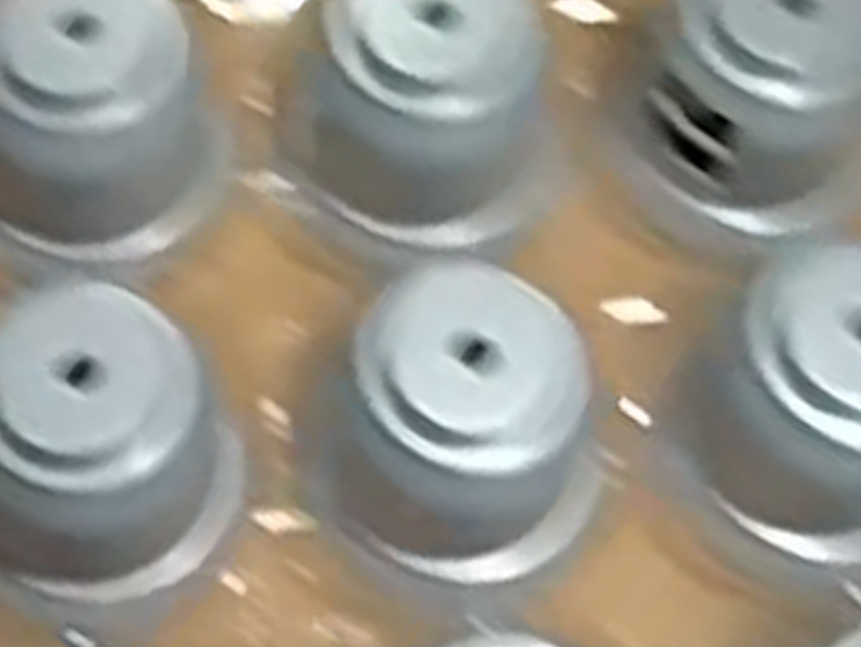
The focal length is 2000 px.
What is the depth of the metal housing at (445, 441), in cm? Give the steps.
Endpoints: (463, 259), (463, 583)
Actual size ≈ 9.2 cm
Size in pixels = 583 − 259 = 324 px
Depth = focal length × actual size ÷ size in pixels = 2000 × 9.2 ÷ 324 = 56.8 cm
